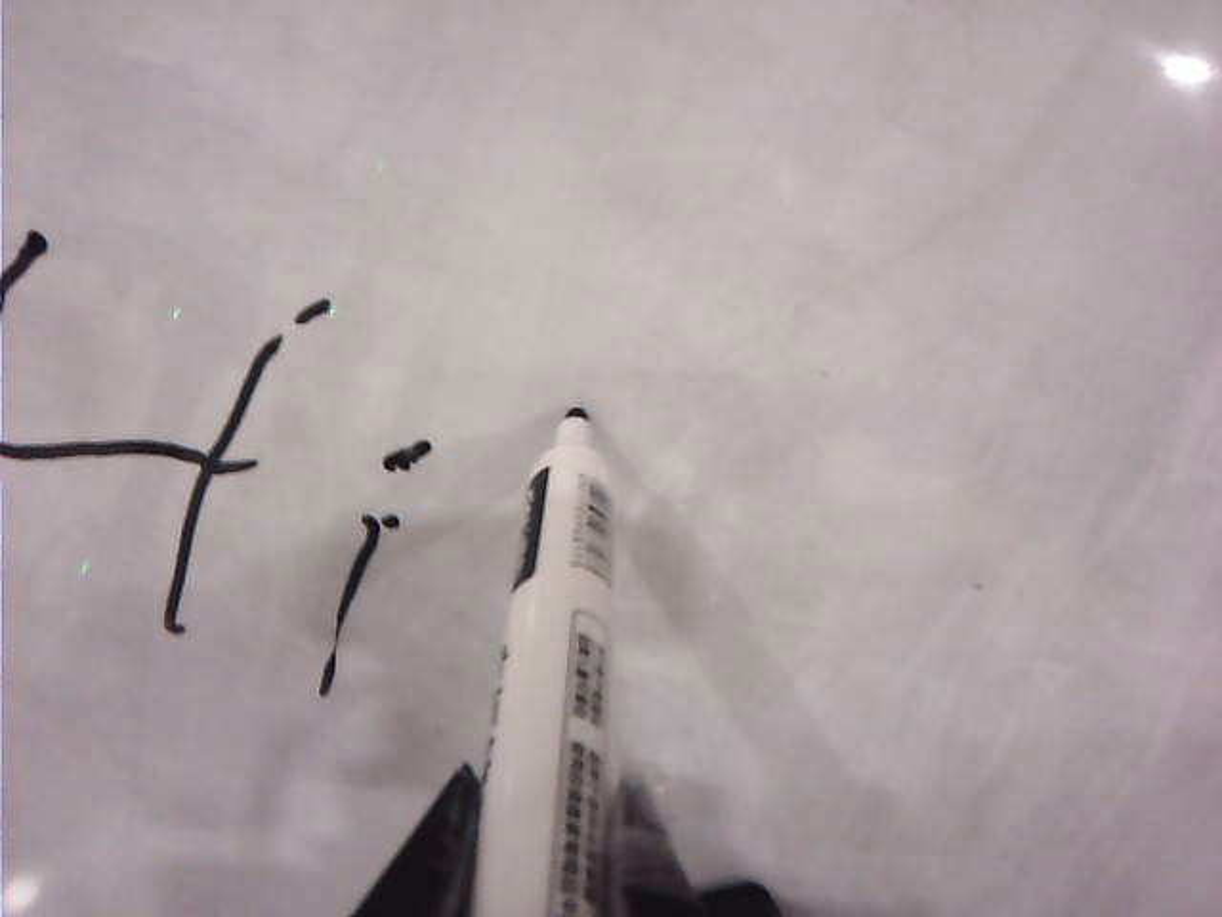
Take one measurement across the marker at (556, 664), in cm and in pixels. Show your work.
Actual span ≈ 1.3 cm
Opposite edges: (503, 660), (606, 668)
Span in pixels = √((606 - 503)² + (668 - 660)²) = 103 px
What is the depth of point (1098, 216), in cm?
15.1
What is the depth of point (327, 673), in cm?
19.3
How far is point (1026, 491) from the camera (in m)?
0.166
